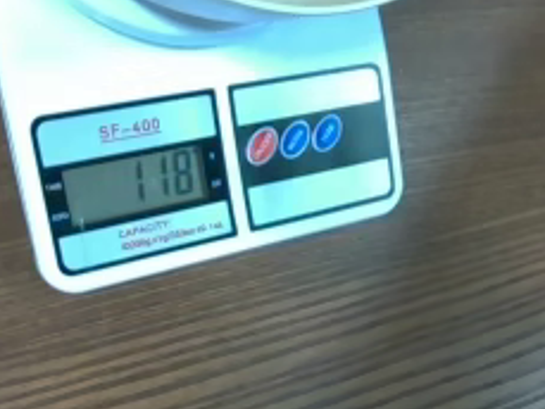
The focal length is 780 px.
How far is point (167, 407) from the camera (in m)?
0.30
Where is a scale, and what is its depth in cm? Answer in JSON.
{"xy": [203, 129], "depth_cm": 28.2}
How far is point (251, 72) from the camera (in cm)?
28.8
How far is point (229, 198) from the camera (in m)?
0.29
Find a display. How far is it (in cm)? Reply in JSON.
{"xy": [155, 181], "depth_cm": 27.6}
